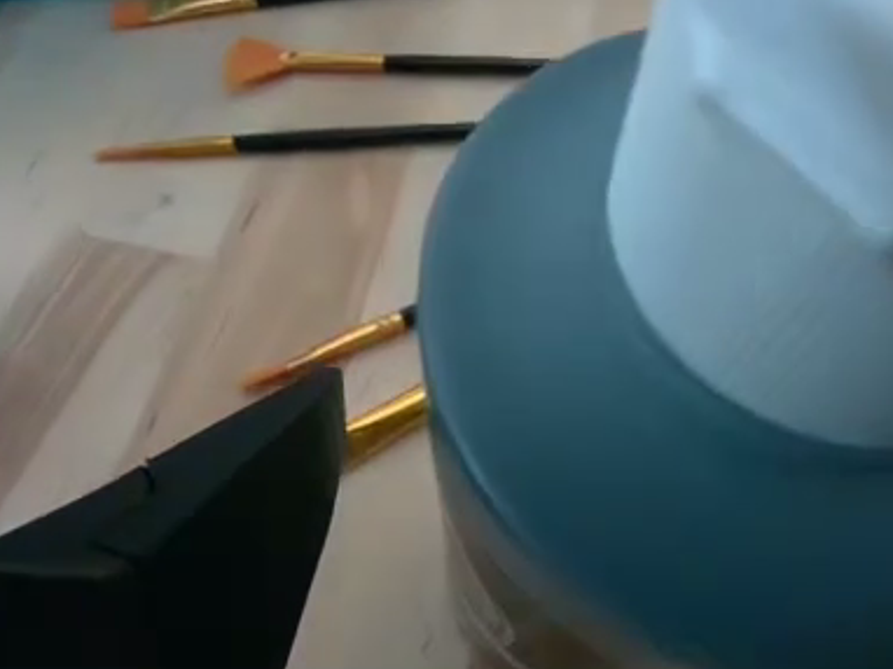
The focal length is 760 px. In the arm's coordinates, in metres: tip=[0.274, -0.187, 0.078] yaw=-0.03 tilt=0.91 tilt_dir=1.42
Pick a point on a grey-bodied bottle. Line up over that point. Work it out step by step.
Grey-bodied bottle: at (798, 454)
Spot straight below the gripper: (498, 521)
Gap right in the picture ~ 0.006 m
Gap up in the picture ~ -0.024 m (as if seen from straight overhead; perspective puts the point's pixel above the landing spot)
Picture right, in the arm's axes = (cos(yaw), sin(yaw)) = (cos(-0.03), sin(-0.03)) = (1.000, -0.030)
Picture up, in the arm's axes = (-sin(yaw), cos(yaw)) = (0.030, 1.000)
Move = gap right * picture right + gap up * picture up = 0.006 * (1.000, -0.030) + (-0.024) * (0.030, 1.000) = (0.005, -0.024) m
New position = tip + move = (0.274, -0.187) + (0.005, -0.024) = (0.279, -0.211) m
Distance to move = sqrt(0.005**2 + (-0.024)**2) = 0.025 m
Lined up to begin with (within 0.02 m)? 0.025 >= 0.02, so no
